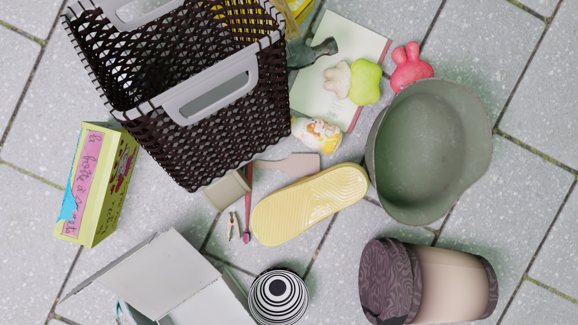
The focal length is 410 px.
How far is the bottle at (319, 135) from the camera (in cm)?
82.3
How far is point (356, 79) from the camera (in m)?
0.795
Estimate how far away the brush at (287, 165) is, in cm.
85.3
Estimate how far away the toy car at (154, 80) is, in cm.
80.7
